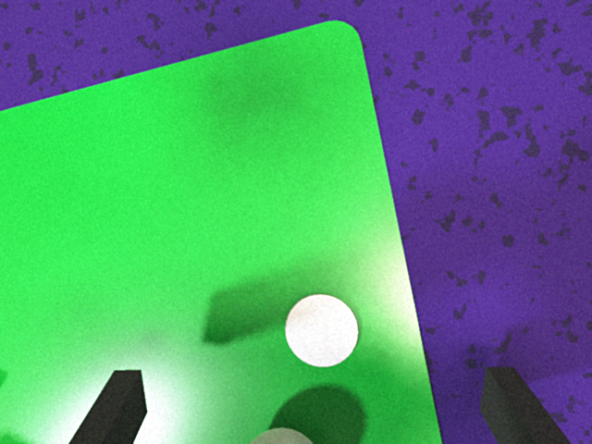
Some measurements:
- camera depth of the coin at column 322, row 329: 126 mm
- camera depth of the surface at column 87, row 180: 139 mm
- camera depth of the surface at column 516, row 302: 120 mm
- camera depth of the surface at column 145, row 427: 138 mm
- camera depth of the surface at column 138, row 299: 137 mm
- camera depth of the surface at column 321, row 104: 127 mm
